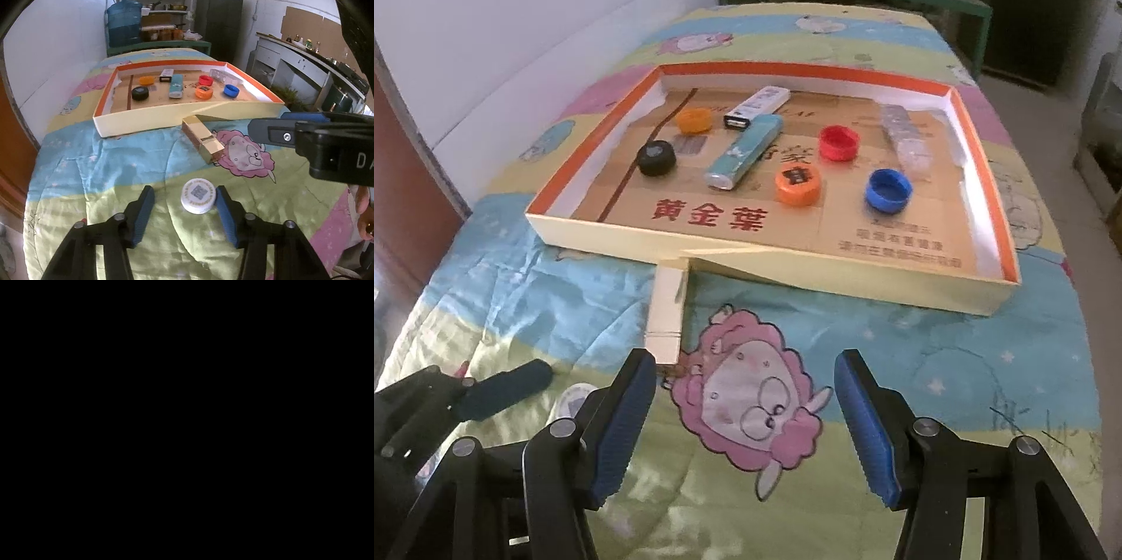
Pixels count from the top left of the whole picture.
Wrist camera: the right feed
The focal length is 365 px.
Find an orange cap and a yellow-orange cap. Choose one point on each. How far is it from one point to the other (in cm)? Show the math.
Orange cap: pixel (799, 184), depth: about 22.4 cm
Yellow-orange cap: pixel (695, 120), depth: about 27.8 cm
Difference across the image: about 10.0 cm
Depth difference = 27.8 - 22.4 = 5.4 cm
Straight-line distance = sqrt(difference across the image^2 + depth difference^2) = sqrt(10.0^2 + 5.4^2) = 11.4 cm
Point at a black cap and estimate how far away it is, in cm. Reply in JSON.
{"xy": [656, 158], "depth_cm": 25.4}
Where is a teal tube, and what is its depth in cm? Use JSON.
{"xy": [745, 152], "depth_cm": 24.6}
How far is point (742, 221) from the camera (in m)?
0.23
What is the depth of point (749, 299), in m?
0.19
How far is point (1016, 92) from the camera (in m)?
1.40
